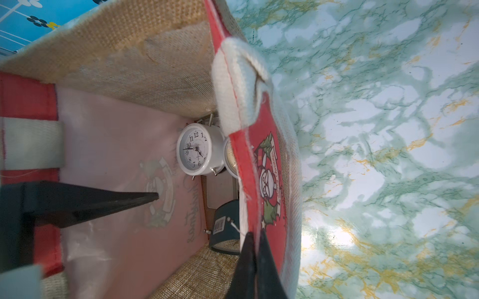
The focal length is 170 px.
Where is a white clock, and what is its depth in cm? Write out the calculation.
Position in the image: (200, 140)
Edge pixels: (176, 149), (222, 149)
Apparent size = 222 − 176 = 46 px
Actual size ≈ 7.7 cm
Depth = focal length × actual size ÷ apparent size = 170 × 7.7 ÷ 46 = 28.5 cm
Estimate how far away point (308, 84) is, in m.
0.294
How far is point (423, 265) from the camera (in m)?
0.246
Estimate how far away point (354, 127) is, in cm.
27.3
